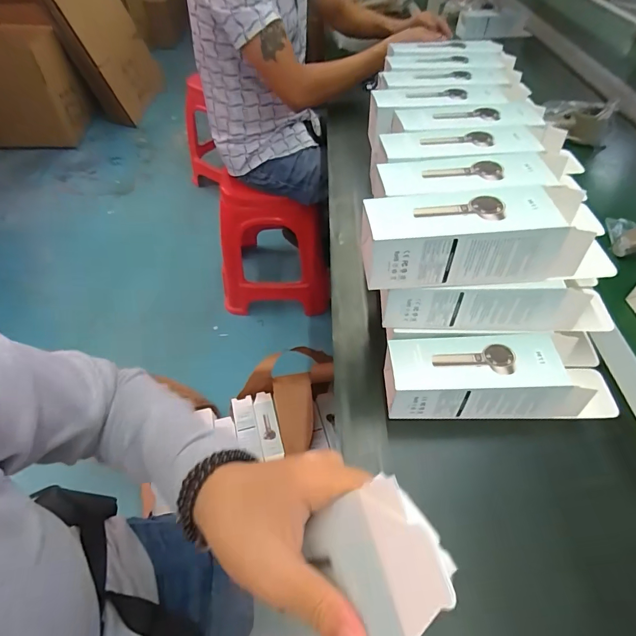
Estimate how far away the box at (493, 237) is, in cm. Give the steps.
Endpoints: (361, 245), (596, 229)
Real span ≈ 21.6 cm
Span in the image = √((596 − 361)² + (245 − 229)²) = 236 px
Focal length ≈ 390 px
Depth = focal length × real span / span in the image = 390 × 21.6 / 236 = 35.7 cm
